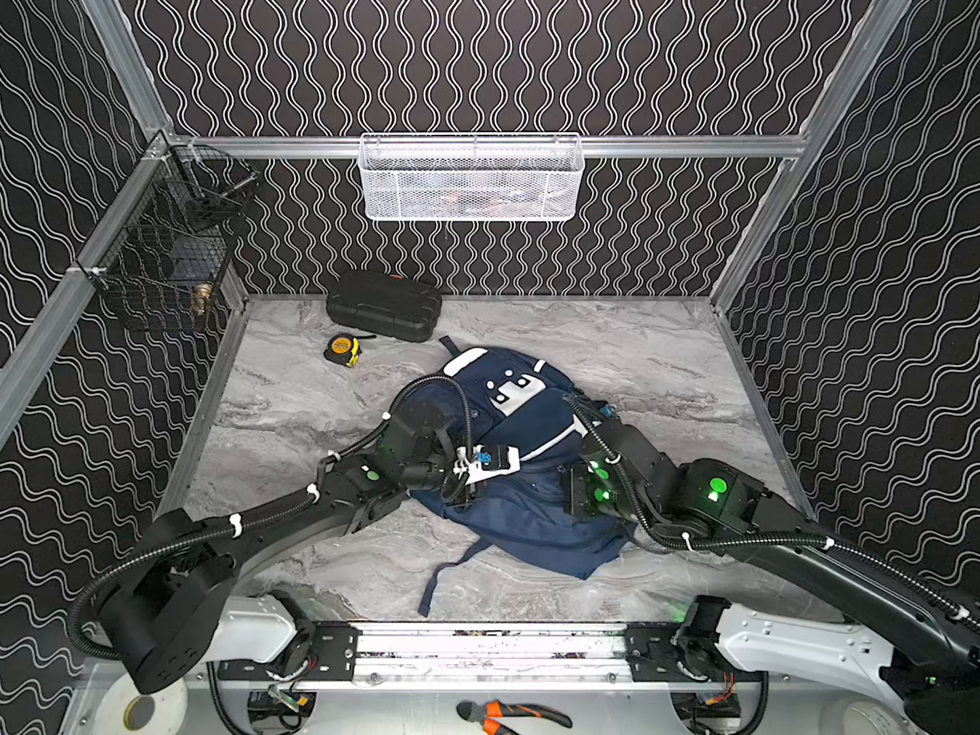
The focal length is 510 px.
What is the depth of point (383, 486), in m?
0.618
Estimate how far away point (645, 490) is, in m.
0.520
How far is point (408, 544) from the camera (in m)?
0.867
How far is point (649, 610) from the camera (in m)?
0.805
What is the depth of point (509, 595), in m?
0.816
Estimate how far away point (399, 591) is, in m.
0.820
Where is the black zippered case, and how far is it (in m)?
(408, 307), 1.126 m
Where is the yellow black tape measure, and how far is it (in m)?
(345, 349), 1.089 m
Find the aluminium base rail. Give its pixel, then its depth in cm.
(658, 654), 75.3 cm
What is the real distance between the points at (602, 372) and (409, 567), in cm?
56.1
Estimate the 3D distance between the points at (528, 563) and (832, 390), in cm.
61.1
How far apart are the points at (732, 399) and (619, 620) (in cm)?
52.2
